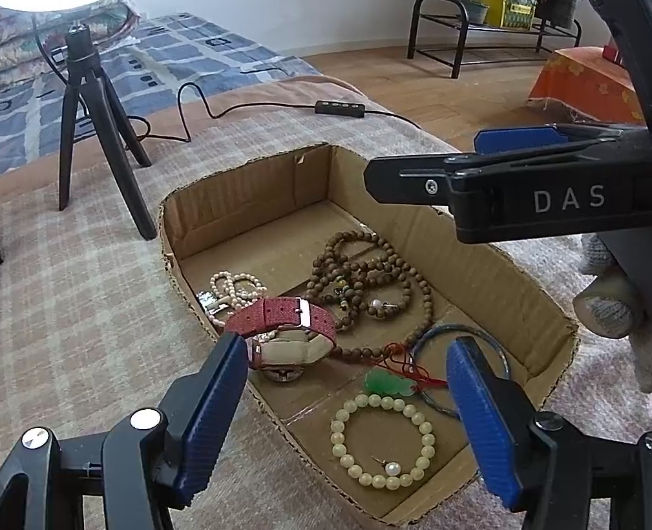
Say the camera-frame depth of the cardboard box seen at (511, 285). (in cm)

24.6 centimetres

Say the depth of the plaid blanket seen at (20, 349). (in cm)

24.2 centimetres

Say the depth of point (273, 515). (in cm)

18.8 centimetres

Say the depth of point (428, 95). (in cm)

147.4 centimetres

